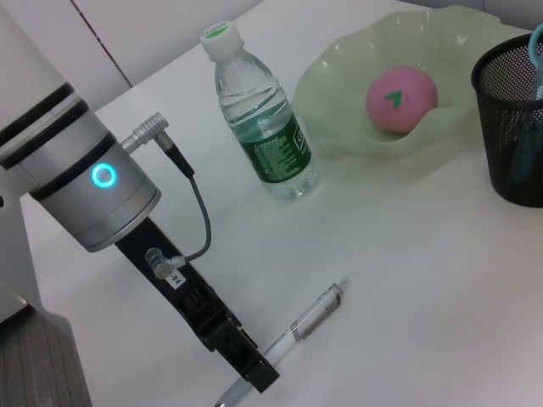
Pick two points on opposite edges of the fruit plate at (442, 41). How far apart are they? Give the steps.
Physical size ≈ 20.9 cm
Edge pixels: (306, 128), (509, 32)
Size in the image = √((509 − 306)² + (128 − 32)²) = 225 px
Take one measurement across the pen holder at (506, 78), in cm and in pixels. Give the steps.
Physical size ≈ 12.1 cm
Edge pixels: (507, 41), (507, 199)
Size in the image = 199 − 41 = 158 px
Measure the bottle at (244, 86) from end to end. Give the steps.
Physical size ≈ 18.1 cm
Edge pixels: (214, 26), (300, 196)
Size in the image = √((300 − 214)² + (196 − 26)²) = 191 px
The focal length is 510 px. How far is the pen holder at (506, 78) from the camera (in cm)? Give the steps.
Distance from the camera = focal length × physical size / size in the image = 510 × 12.1 / 158 = 39.1 cm
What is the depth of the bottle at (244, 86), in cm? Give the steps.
Distance from the camera = focal length × physical size / size in the image = 510 × 18.1 / 191 = 48.3 cm
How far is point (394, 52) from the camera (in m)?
0.58
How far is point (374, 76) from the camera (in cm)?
58.6
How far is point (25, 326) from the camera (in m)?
1.79
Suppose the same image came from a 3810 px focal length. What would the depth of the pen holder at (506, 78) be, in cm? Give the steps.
Distance from the camera = focal length × physical size / size in the image = 3810 × 12.1 / 158 = 291.8 cm
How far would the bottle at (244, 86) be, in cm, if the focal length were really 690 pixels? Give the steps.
Distance from the camera = focal length × physical size / size in the image = 690 × 18.1 / 191 = 65.4 cm
